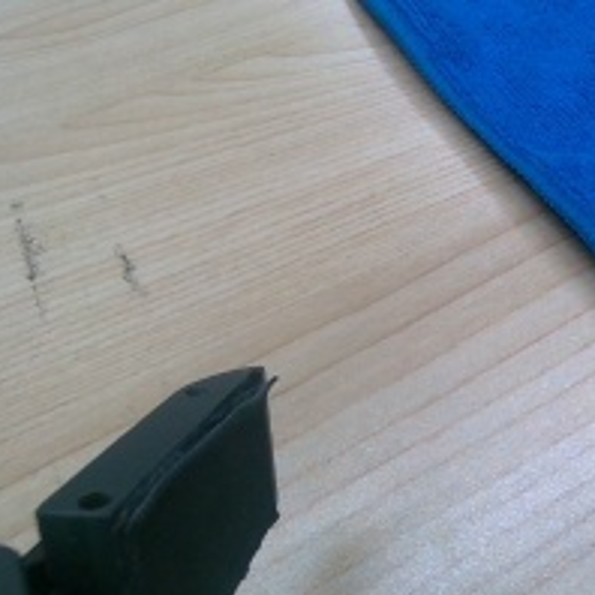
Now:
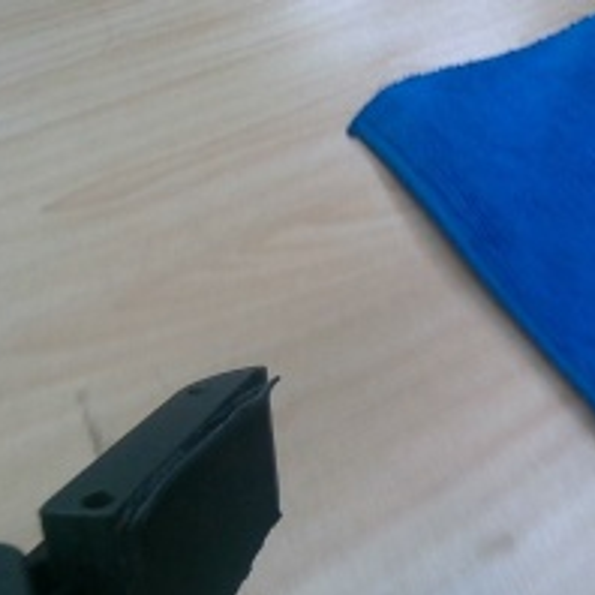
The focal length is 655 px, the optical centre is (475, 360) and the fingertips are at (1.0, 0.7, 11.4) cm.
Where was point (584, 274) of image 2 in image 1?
[553, 95]
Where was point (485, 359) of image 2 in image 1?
[447, 174]
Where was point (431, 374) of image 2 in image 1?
[383, 192]
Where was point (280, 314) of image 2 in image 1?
[232, 134]
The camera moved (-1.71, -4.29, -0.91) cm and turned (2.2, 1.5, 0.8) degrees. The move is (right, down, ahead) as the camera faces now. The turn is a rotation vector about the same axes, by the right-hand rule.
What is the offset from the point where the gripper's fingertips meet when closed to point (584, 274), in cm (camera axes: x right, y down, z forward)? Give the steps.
Match in image 1: (553, 95)
Lens distortion: small
With the camera's turn undone = (553, 95) rotated by (-2.2, -1.5, -0.8) degrees = (531, 124)
Disparity in y = 124 - 274 = -150 px
Pixels from centre = 124 - 360 = -236 px
Depth = (focal length * move down - pixels from centre * move ahead) / disparity = (655 * (-4.29) - (-236) * (-0.91)) / (-150) = (-2809.95 - 214.76) / (-150) = -3024.71 / (-150) = 20.2 cm
Right of the camera = (x - centre x) * depth / focal length = (584 - 475) * 20.2 / 655 = 3.4 cm
Down from the camera = (y - centre y) * depth / focal length = (274 - 360) * 20.2 / 655 = -2.7 cm
Offset = (right, down, depth) - fingertips = (3.4, -2.7, 20.2) - (1.0, 0.7, 11.4) = (2.4, -3.4, 8.8) cm
Between the fingers? no
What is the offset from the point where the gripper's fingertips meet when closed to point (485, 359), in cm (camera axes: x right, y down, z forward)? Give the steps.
Match in image 1: (447, 174)
Lens distortion: small
With the camera's turn undone = (447, 174) rotated by (-2.2, -1.5, -0.8) degrees = (428, 201)
Disparity in y = 201 - 359 = -158 px
Pixels from centre = 201 - 360 = -159 px
Depth = (focal length * move down - pixels from centre * move ahead) / disparity = (655 * (-4.29) - (-159) * (-0.91)) / (-158) = (-2809.95 - 144.69) / (-158) = -2954.64 / (-158) = 18.7 cm
Right of the camera = (x - centre x) * depth / focal length = (485 - 475) * 18.7 / 655 = 0.3 cm
Down from the camera = (y - centre y) * depth / focal length = (359 - 360) * 18.7 / 655 = 0.0 cm
Offset = (right, down, depth) - fingertips = (0.3, 0.0, 18.7) - (1.0, 0.7, 11.4) = (-0.7, -0.7, 7.3) cm
Between the fingers? no
